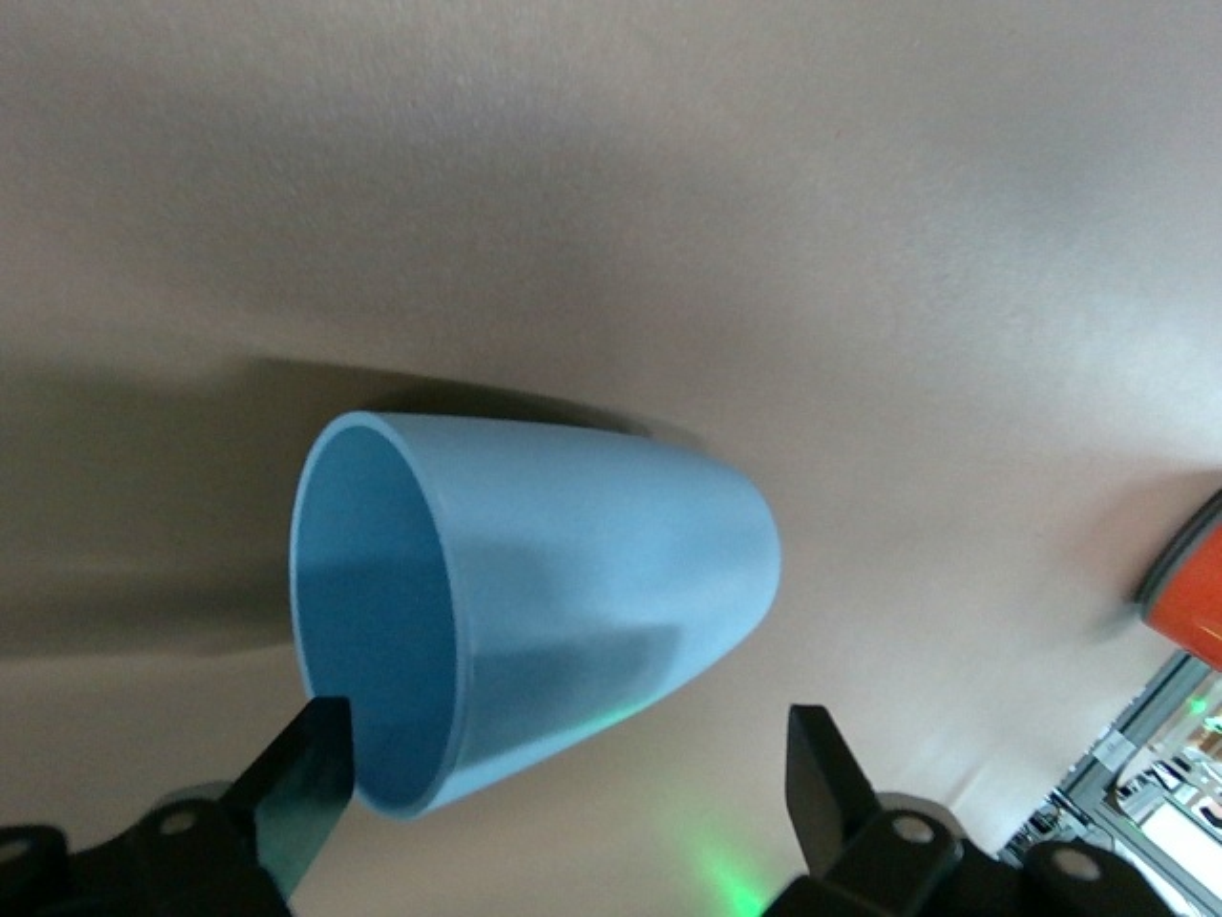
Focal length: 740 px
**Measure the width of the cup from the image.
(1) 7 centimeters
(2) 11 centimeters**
(1)

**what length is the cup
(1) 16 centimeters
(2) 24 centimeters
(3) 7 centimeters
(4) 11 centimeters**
(4)

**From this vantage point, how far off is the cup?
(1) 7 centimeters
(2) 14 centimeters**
(2)

